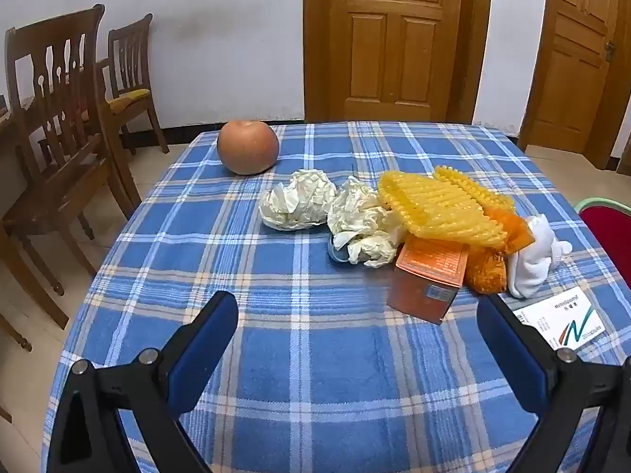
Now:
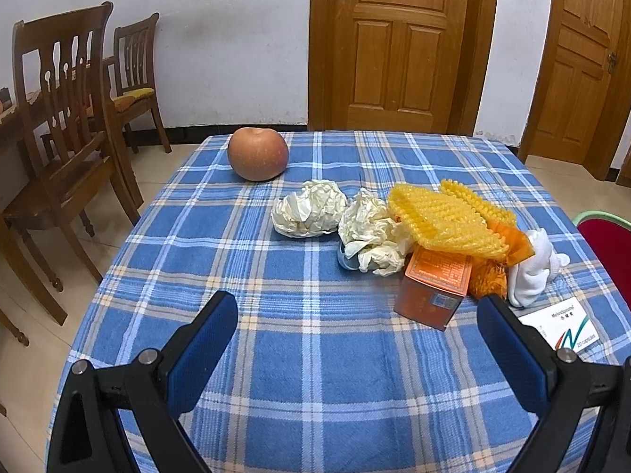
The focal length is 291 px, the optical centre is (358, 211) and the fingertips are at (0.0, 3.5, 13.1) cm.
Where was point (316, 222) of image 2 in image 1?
[305, 214]
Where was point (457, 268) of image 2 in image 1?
[452, 257]
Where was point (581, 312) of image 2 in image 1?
[586, 302]
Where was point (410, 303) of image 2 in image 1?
[403, 295]
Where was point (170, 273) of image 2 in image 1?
[160, 271]
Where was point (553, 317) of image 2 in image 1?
[556, 308]
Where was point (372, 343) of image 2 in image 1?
[364, 339]
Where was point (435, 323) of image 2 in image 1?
[431, 317]
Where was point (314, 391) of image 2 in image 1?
[302, 390]
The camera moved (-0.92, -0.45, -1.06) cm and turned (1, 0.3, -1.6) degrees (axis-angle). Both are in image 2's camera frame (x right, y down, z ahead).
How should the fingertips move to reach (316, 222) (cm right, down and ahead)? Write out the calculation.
Same point in image 1: (305, 214)
Lens distortion: small
Corrected for the turn = (305, 214) rotated by (-1, -0.3, 1.6) degrees = (303, 218)
Disparity in x = 303 − 316 = -13 px
Pixels from centre = 303 − 358 = -55 px
Depth = (focal length × move right − pixels from centre × move ahead) / disparity = (291 × (-0.92) − (-55) × (-1.06)) / (-13) = (-267.72 − 58.3) / (-13) = -326.02 / (-13) = 25.1 cm
Right of the camera = (x − centre x) × depth / focal length = (316 − 358) × 25.1 / 291 = -3.6 cm
Down from the camera = (y − centre y) × depth / focal length = (222 − 211) × 25.1 / 291 = 0.9 cm
Offset = (right, down, depth) − fingertips = (-3.6, 0.9, 25.1) − (0.0, 3.5, 13.1) = (-3.6, -2.6, 12.0) cm
Between the fingers? no
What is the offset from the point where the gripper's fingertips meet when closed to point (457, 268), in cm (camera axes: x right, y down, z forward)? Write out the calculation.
Same point in image 1: (452, 257)
Lens distortion: small
Corrected for the turn = (452, 257) rotated by (-1, -0.3, 1.6) degrees = (449, 265)
Disparity in x = 449 − 457 = -8 px, too small to triangulate
Estimated depth ≈ 19.3 cm
Right of the camera ≈ 6.9 cm
Down from the camera ≈ 4.0 cm
Offset = (right, down, depth) − fingertips = (6.9, 4.0, 19.3) − (0.0, 3.5, 13.1) = (6.9, 0.5, 6.2) cm
Between the fingers? no
